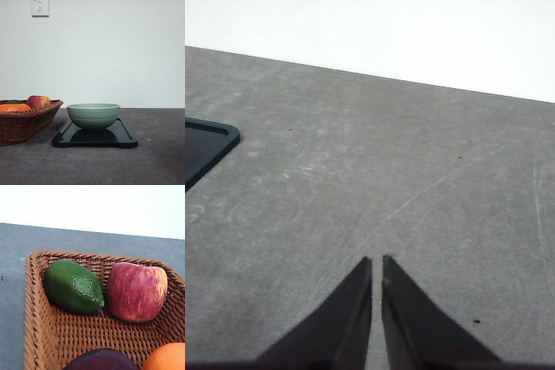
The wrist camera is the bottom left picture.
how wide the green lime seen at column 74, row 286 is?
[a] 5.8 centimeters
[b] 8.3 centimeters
a
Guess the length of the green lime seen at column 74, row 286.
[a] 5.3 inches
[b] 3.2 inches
b
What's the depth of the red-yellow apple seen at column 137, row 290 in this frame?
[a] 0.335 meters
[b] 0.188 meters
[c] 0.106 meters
a
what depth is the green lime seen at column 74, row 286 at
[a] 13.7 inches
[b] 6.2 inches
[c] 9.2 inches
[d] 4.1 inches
a
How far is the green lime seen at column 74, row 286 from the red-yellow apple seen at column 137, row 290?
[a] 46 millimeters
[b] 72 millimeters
b
